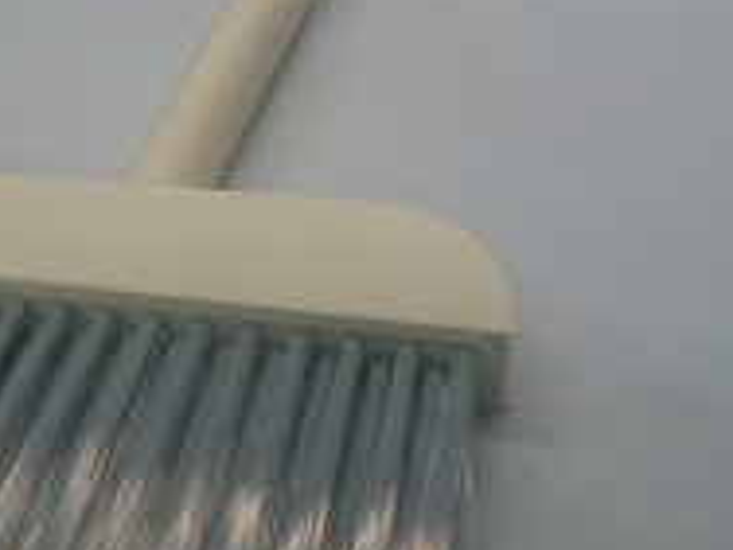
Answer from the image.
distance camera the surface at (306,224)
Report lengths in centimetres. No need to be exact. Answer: 17 cm
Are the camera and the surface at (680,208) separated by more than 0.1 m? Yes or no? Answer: yes
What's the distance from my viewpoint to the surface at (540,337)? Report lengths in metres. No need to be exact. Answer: 0.17 m
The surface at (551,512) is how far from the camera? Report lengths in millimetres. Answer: 144 mm
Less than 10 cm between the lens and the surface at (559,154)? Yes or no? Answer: no
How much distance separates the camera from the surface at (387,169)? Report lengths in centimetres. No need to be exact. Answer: 21 cm
